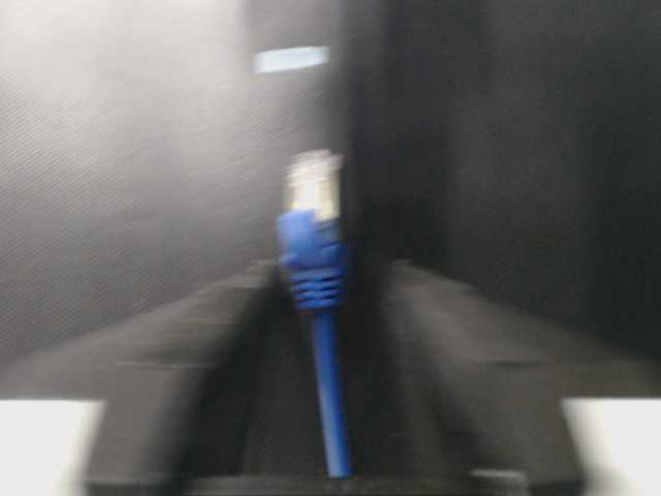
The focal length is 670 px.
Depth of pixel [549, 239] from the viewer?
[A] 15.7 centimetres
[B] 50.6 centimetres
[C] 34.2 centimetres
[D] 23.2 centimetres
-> A
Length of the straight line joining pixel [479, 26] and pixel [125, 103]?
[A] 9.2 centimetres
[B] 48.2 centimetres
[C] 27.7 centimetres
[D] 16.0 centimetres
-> A
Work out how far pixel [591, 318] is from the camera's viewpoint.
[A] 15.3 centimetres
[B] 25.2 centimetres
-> A
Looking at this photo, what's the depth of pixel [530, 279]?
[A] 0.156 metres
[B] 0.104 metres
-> A
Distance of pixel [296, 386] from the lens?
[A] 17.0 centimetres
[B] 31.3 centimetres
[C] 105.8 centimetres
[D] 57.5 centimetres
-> A
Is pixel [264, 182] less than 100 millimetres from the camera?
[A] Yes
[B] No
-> B
